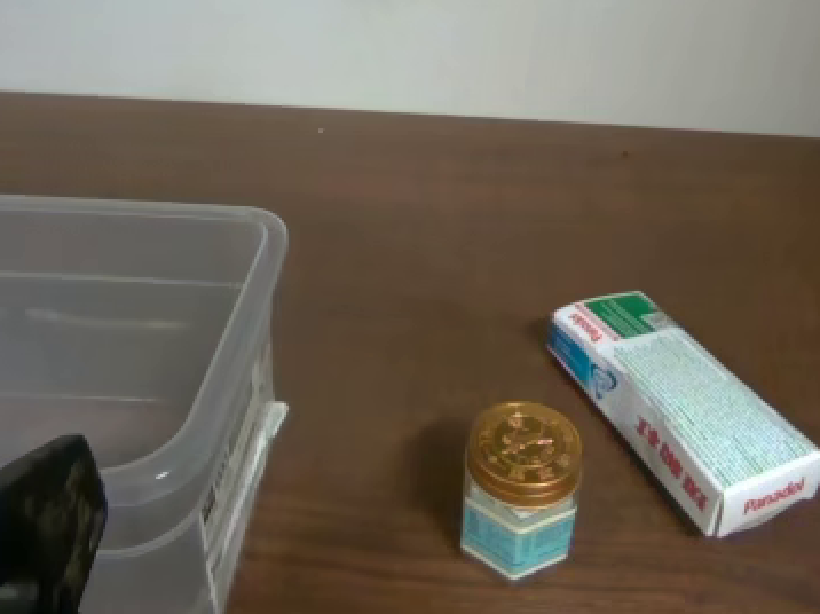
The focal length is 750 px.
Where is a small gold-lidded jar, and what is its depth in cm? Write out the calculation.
Position in the image: (523, 450)
Opposite edges: (466, 487), (576, 493)
Size in pixels = √((576 − 466)² + (493 − 487)²) = 110 px
Actual size ≈ 3.7 cm
Distance from the camera = focal length × actual size ÷ size in pixels = 750 × 3.7 ÷ 110 = 25.2 cm
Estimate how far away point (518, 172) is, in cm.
54.2
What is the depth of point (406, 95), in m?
0.62
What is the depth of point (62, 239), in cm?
28.4
